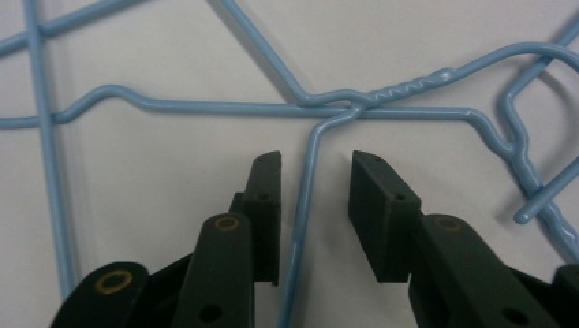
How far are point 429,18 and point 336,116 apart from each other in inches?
2.17

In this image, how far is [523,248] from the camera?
0.10 m

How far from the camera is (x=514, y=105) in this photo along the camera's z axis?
10.9cm

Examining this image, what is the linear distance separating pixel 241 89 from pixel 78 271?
0.311 feet

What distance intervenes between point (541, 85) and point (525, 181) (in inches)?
1.47

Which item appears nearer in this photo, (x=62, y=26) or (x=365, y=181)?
(x=365, y=181)

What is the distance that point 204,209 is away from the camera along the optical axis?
0.11 metres

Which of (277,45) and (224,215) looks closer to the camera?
(224,215)

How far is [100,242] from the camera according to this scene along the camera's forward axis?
0.11m

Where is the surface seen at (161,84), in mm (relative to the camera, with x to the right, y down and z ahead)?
(-52, -33, 120)

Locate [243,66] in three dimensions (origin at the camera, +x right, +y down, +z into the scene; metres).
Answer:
(-0.018, -0.040, 0.119)

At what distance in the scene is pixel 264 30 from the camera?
0.397 ft

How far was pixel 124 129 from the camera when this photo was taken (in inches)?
4.68

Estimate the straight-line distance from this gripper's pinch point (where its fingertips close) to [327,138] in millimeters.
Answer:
19

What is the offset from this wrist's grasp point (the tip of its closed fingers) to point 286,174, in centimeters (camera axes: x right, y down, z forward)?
(-1.0, -0.5, 0.0)

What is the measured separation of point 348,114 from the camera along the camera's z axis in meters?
0.11

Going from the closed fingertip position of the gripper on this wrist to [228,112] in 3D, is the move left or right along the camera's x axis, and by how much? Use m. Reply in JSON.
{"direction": "left", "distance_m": 0.032}

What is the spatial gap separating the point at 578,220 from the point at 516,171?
26 mm

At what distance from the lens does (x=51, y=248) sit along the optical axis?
115mm

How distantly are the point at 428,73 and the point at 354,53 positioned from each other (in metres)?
0.03

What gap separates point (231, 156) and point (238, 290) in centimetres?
7.1

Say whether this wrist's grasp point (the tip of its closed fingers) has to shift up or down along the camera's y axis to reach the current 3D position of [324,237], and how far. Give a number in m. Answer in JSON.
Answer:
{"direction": "down", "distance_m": 0.018}

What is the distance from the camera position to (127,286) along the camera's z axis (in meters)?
0.05

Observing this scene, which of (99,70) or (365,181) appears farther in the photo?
(99,70)

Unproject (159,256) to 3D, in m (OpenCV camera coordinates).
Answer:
(-0.049, 0.035, 0.112)
